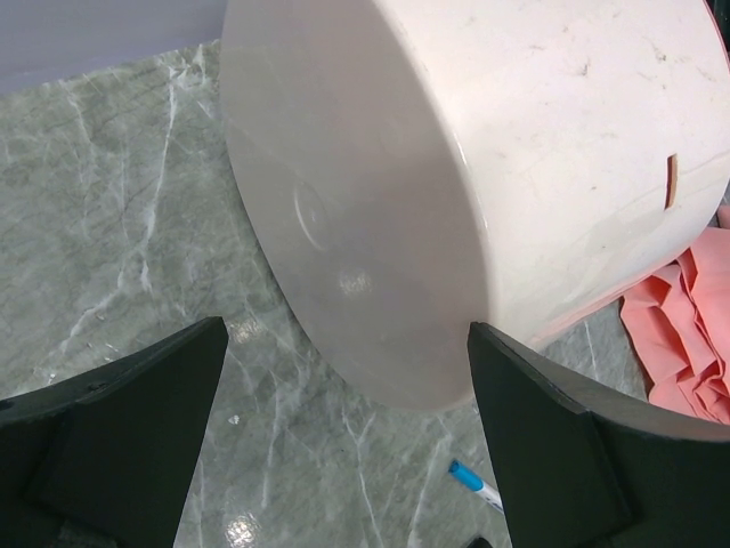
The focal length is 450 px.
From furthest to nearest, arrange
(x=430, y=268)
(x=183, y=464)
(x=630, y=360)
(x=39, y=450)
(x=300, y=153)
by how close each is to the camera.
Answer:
(x=630, y=360), (x=300, y=153), (x=430, y=268), (x=183, y=464), (x=39, y=450)

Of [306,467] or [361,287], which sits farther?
[306,467]

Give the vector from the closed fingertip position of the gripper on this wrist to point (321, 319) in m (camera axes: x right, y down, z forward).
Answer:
(-0.022, 0.010, 0.146)

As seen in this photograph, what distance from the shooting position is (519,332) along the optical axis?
0.529ft

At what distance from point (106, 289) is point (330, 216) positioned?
185mm

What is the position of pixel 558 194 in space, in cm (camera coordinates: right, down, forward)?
(6.4, -2.7, 14.6)

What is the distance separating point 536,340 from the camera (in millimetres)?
184

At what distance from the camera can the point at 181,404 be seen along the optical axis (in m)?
0.115

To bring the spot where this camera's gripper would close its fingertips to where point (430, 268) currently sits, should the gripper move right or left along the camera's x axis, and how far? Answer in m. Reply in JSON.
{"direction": "right", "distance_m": 0.031}

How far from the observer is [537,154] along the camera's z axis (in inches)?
5.57

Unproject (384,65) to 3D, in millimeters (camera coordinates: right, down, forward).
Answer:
(7, -66, 139)

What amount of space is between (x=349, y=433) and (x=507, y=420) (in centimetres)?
26.5

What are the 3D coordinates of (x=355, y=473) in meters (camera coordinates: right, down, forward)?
(-0.006, 0.155, 0.352)

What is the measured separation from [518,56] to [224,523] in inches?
12.88

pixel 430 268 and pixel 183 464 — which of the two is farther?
pixel 430 268

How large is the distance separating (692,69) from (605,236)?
3.50 inches

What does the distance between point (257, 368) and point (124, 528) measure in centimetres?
25.0

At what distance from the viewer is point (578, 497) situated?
0.242ft

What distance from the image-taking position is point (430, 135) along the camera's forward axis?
136 millimetres

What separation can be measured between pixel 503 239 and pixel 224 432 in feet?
0.856

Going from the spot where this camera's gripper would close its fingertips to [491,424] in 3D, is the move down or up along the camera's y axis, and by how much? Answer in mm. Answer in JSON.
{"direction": "down", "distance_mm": 23}

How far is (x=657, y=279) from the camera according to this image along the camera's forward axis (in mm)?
523

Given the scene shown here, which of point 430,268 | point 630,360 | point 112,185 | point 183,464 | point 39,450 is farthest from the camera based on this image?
point 630,360

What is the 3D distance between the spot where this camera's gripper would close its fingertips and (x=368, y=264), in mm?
60

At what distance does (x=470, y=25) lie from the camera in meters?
0.139

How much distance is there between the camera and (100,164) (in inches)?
12.41
